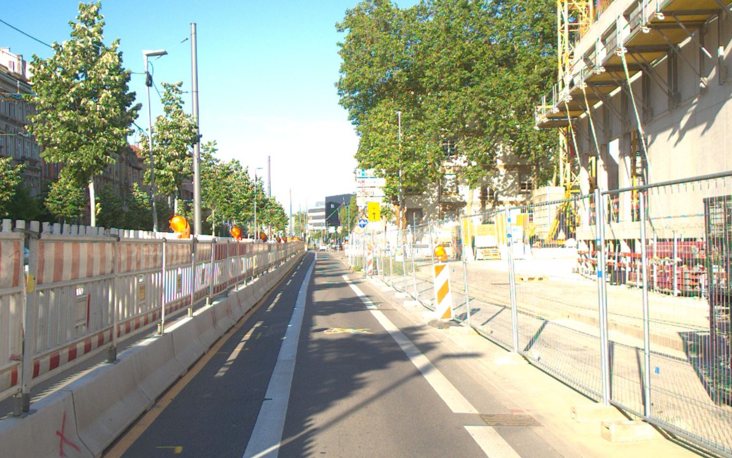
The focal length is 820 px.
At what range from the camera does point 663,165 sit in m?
29.5

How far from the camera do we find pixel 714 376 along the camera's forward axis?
935cm

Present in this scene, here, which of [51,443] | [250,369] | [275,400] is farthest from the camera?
[250,369]

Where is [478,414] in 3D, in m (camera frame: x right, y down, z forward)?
(1.05, 1.65, 7.66)

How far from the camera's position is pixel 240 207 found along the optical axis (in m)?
47.4

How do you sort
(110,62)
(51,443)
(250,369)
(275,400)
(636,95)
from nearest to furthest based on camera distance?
(51,443), (275,400), (250,369), (110,62), (636,95)

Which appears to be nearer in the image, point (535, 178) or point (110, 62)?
point (110, 62)

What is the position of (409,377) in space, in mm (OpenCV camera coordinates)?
(518, 1675, 9692)

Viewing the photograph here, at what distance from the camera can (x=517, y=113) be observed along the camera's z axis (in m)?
70.6

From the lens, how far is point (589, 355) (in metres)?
11.2

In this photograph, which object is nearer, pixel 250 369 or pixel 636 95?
pixel 250 369

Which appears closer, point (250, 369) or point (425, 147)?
point (250, 369)

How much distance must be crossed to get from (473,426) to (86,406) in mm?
3292

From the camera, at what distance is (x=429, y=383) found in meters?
9.36

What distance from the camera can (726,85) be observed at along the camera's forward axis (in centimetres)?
2362

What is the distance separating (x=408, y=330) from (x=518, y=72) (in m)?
54.2

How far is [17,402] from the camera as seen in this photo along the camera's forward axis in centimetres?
469

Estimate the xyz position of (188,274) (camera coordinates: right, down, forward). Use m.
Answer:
(-2.38, 0.58, 10.92)

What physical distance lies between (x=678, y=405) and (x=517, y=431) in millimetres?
1950

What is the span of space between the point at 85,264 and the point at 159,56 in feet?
56.6

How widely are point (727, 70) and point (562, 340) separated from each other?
1393 cm

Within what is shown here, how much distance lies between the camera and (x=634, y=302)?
60.5ft

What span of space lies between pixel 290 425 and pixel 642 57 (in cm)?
2375
